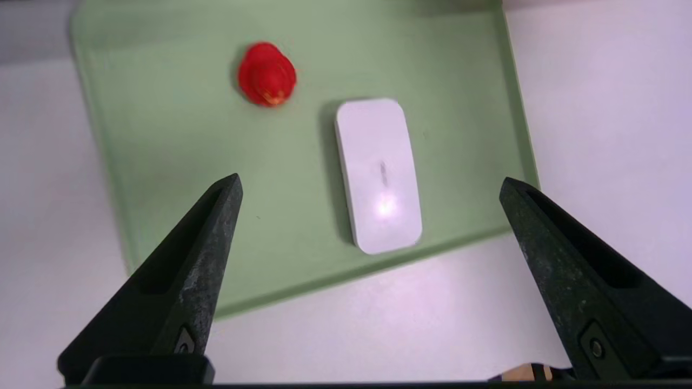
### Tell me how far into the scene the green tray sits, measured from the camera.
roughly 33.8 centimetres

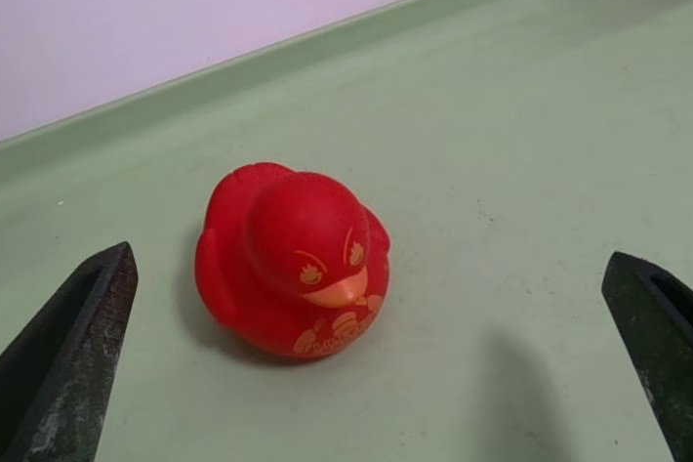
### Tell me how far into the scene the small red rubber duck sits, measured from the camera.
roughly 12.4 centimetres

